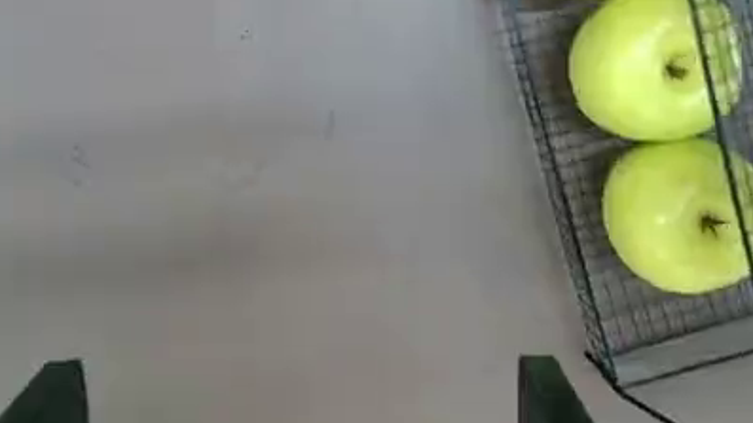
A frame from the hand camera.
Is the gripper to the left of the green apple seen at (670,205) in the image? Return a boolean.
true

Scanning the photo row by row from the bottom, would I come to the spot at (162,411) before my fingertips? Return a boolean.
true

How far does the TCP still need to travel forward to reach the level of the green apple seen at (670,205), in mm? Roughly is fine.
about 328 millimetres

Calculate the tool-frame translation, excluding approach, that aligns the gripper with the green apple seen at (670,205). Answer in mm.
right by 221 millimetres / down by 50 millimetres

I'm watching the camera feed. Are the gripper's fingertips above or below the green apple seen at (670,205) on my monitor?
below

